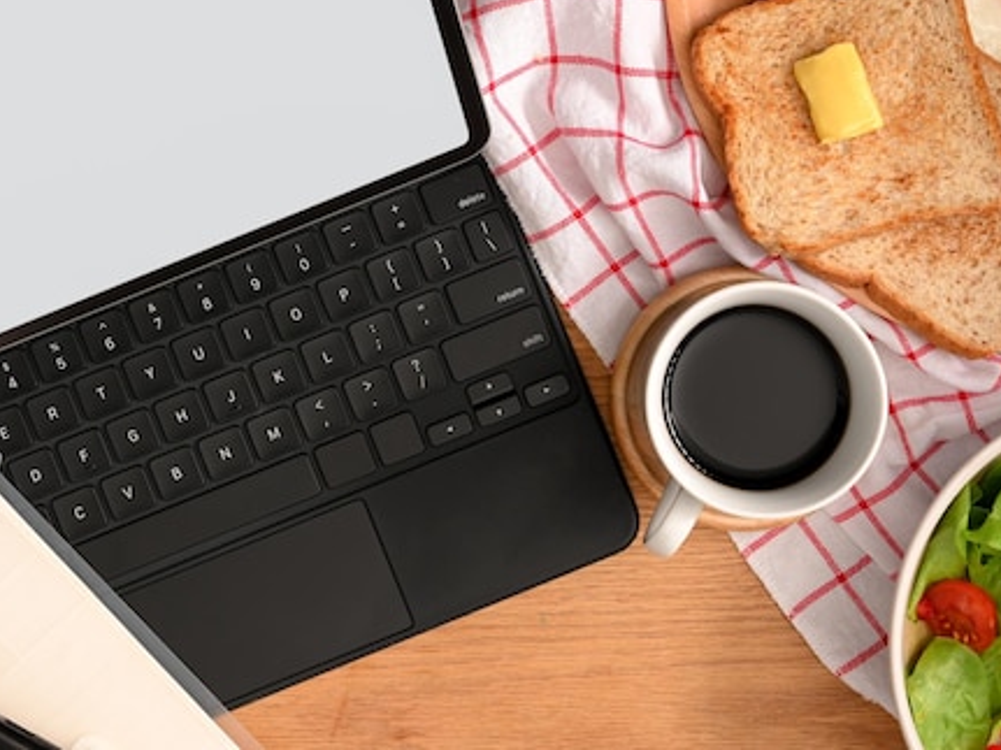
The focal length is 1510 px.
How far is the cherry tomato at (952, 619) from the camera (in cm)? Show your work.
Edges: (919, 598), (1000, 628)
Actual size ≈ 4.3 cm
Apparent size = √((1000 - 919)² + (628 - 598)²) = 86 px
Distance = focal length × actual size / apparent size = 1510 × 4.3 / 86 = 75.5 cm
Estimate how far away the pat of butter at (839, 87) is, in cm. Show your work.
Edges: (823, 49), (855, 138)
Actual size ≈ 4.8 cm
Apparent size = √((855 - 823)² + (138 - 49)²) = 95 px
Distance = focal length × actual size / apparent size = 1510 × 4.8 / 95 = 76.3 cm
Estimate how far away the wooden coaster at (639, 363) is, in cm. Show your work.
Edges: (700, 271), (725, 531)
Actual size ≈ 13.5 cm
Apparent size = √((725 - 700)² + (531 - 271)²) = 261 px
Distance = focal length × actual size / apparent size = 1510 × 13.5 / 261 = 78.1 cm
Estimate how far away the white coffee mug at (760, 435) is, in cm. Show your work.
Edges: (750, 271), (750, 528)
Actual size ≈ 12.6 cm
Apparent size = 528 - 271 = 257 px
Distance = focal length × actual size / apparent size = 1510 × 12.6 / 257 = 74.0 cm
